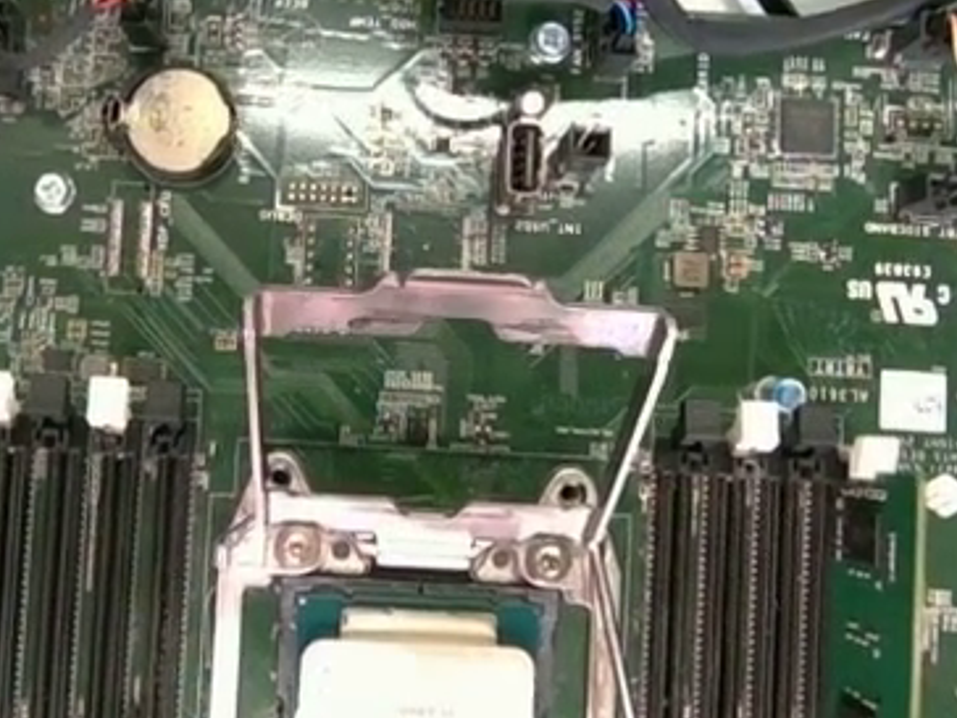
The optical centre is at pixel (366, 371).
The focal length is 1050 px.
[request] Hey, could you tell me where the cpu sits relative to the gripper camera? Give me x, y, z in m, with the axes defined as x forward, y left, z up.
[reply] [0.188, -0.008, -0.057]
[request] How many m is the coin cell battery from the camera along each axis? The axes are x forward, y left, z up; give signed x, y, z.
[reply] [0.196, 0.036, 0.047]
